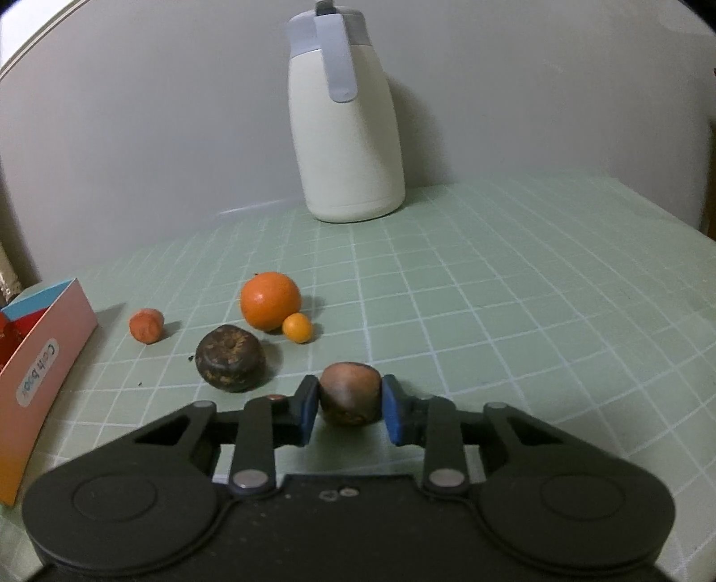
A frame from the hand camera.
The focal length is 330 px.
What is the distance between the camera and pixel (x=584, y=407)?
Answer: ~136 mm.
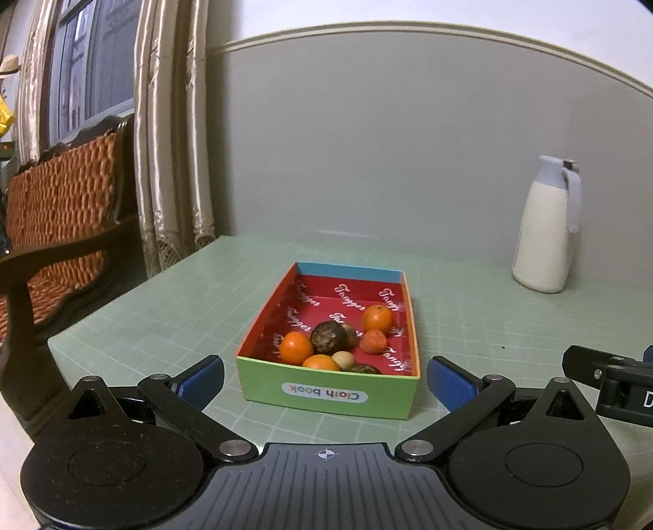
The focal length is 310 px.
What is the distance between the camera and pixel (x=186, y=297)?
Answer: ~483 mm.
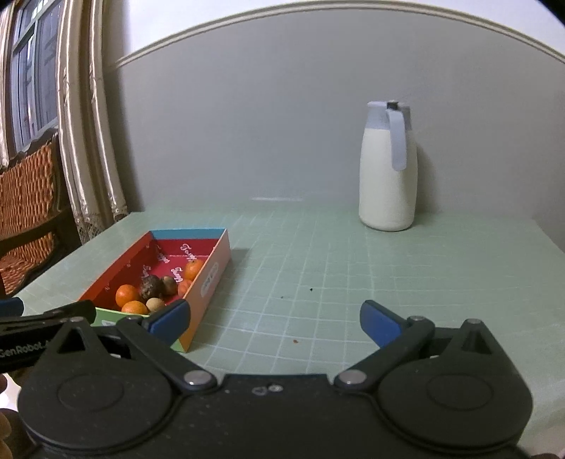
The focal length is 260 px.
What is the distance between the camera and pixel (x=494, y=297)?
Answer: ~294 mm.
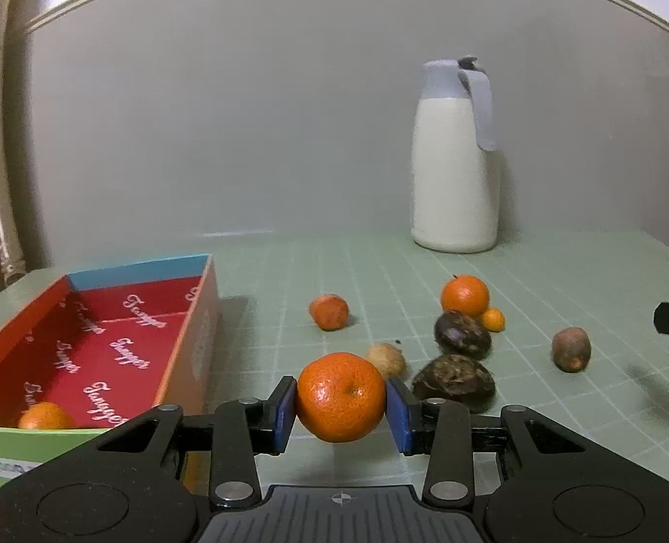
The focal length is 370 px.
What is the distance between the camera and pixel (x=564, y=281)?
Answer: ~378 mm.
